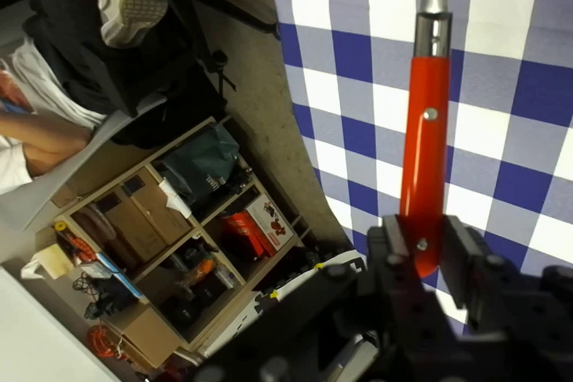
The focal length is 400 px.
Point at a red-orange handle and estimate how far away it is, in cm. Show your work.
Position in the image: (426, 125)
Edges: (403, 165), (445, 167)
Size in pixels = √((445 - 403)² + (167 - 165)²) = 42 px
Actual size ≈ 1.6 cm
Depth = focal length × actual size / size in pixels = 400 × 1.6 / 42 = 15.2 cm
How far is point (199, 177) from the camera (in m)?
1.80
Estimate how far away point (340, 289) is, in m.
0.11
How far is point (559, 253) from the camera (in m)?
0.36
